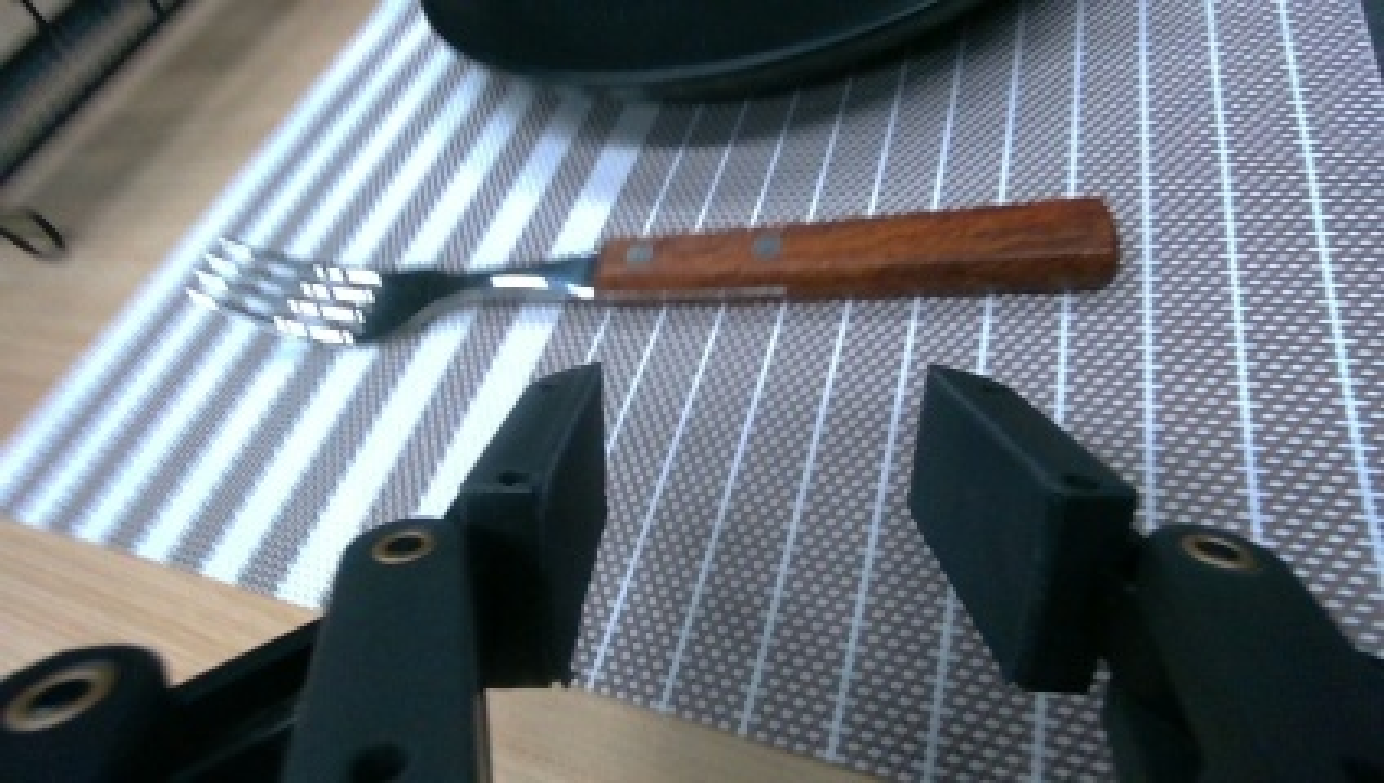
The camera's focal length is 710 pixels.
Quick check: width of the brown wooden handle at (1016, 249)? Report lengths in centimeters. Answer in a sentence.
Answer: The physical width of the brown wooden handle at (1016, 249) comes out to 1.4 cm.
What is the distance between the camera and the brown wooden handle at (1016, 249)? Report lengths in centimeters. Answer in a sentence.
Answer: Along the camera's viewing axis, the brown wooden handle at (1016, 249) is 12.4 cm out.
